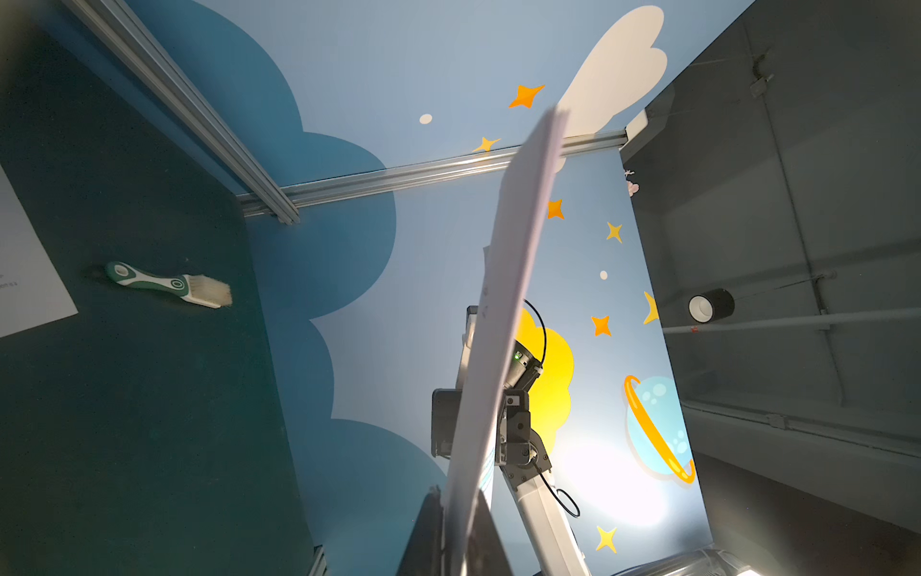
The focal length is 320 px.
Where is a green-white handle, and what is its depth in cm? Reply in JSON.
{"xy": [123, 272], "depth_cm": 32.6}
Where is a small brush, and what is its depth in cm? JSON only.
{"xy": [203, 291], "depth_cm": 43.0}
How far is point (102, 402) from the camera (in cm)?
28.9
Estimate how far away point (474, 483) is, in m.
0.08
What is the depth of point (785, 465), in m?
2.12
